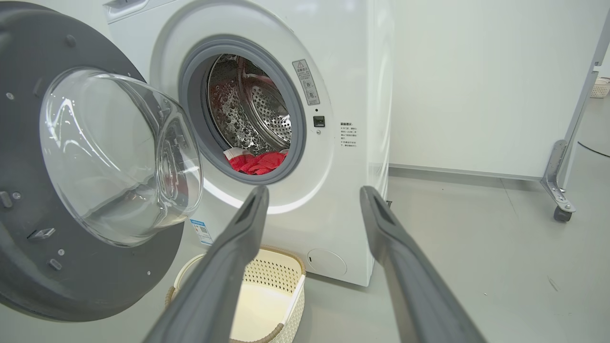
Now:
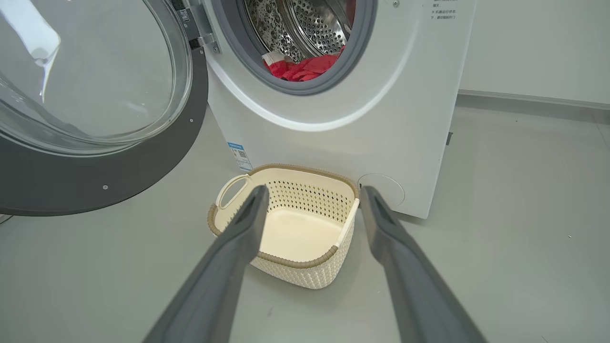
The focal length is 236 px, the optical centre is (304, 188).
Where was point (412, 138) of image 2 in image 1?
[344, 223]
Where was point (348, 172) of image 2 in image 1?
[298, 247]
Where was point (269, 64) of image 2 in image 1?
[229, 158]
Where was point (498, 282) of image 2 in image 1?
out of view
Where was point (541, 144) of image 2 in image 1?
[460, 212]
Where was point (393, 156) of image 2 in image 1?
[332, 236]
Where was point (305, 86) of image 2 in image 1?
[258, 178]
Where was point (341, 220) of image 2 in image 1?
[290, 290]
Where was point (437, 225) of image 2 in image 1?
[377, 291]
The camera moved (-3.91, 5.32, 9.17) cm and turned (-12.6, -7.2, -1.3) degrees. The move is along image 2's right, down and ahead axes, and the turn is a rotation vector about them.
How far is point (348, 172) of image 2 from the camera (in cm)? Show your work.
In image 1: (298, 247)
Lens distortion: small
Without the rotation = (298, 247) rotated by (12.6, 7.2, 1.3) degrees = (327, 194)
Shift in y = 194 - 172 = 22 px
Pixels from centre = 194 - 188 = 6 px
Depth = (focal length · move down - pixels from centre · move ahead) / shift = (236 · 5.32 - 6 · 9.17) / 22 = (1255.52 - 55.02) / 22 = 1200.5 / 22 = 54.6 cm
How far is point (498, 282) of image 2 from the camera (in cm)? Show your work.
In image 1: out of view, so can't triangulate
Depth ≈ 42.5 cm
